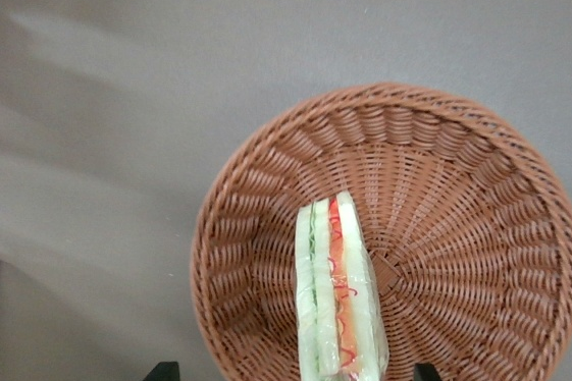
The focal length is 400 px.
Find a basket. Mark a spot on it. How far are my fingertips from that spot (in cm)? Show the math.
Where the fingertips would meet: pixel (299, 369), depth ≈ 16.3 cm
Basket: pixel (488, 248), depth ≈ 32.5 cm
Ahead = object depth − fingertip depth = 32.5 − 16.3 = 16.2 cm
Right of the fingertips ≈ 14.4 cm
Down from the fingertips ≈ -4.8 cm
Total distance = √(ahead² + right² + down²) = √(16.2² + 14.4² + (-4.8)²) = 22.2 cm
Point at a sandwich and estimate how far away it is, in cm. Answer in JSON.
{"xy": [339, 303], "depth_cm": 26.0}
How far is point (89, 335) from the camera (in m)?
0.390
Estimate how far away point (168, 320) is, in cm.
38.0
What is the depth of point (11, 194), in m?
0.370
